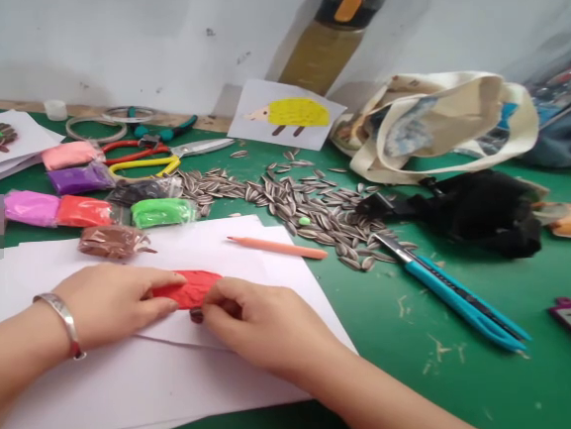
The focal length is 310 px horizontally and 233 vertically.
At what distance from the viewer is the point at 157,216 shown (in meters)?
0.304

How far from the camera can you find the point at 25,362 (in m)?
0.130

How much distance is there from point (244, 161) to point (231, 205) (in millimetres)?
111

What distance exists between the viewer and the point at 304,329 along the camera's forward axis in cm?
22.2

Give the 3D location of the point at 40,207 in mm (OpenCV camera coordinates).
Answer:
(-244, -12, 254)

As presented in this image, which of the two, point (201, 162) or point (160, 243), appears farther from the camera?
point (201, 162)

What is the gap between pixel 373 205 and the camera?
0.428m

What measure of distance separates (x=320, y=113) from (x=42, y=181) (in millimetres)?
412

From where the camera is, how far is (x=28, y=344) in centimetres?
13.4

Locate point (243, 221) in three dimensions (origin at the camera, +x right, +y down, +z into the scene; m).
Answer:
(-0.048, 0.011, 0.374)

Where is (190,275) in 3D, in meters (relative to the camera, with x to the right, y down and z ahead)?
(-0.089, 0.081, 0.292)

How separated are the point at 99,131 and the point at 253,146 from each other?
24.1 centimetres

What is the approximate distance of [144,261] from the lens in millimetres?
282

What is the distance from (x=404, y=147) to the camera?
517 mm

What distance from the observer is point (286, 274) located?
0.341m

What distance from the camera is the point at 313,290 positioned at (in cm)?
34.0

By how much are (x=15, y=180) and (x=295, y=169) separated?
38.1 centimetres

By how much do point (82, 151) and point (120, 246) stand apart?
0.194 metres

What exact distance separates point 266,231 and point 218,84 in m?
0.328
